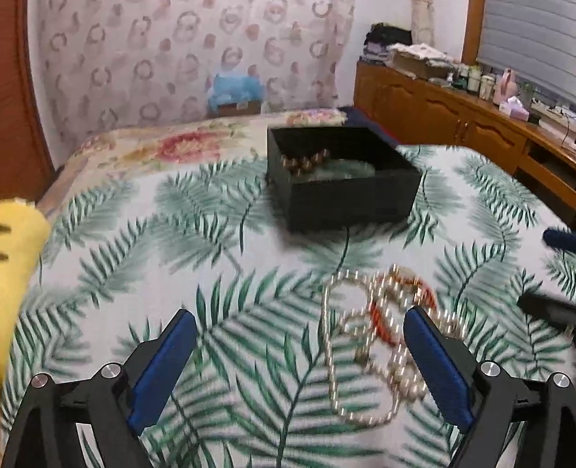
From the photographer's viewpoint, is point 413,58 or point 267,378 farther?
point 413,58

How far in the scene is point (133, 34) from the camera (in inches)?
52.86

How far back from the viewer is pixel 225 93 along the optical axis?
1.80 m

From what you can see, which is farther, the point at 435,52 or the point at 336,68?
the point at 336,68

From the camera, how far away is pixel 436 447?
115mm

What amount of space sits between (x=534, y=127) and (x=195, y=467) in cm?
172.0

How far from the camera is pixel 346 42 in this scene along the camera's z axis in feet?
5.96

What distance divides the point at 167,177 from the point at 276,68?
1901 millimetres

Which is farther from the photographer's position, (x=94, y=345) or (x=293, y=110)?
(x=293, y=110)

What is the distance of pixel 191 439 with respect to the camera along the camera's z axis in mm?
124

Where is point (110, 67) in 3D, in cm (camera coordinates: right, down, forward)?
(-122.6, -112.5, 142.0)

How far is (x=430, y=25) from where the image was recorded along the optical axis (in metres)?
1.50

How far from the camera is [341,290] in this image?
0.21 metres

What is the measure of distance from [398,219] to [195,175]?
0.787 ft

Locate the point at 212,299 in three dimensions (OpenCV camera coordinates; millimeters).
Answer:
(-56, 48, 202)

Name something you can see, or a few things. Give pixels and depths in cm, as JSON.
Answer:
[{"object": "black box", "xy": [341, 185], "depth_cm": 23.0}, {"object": "flowered bed", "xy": [153, 146], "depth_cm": 107.5}, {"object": "wooden sideboard", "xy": [486, 127], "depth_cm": 109.9}]

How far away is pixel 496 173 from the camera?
38.4cm

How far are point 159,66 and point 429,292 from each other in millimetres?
2065
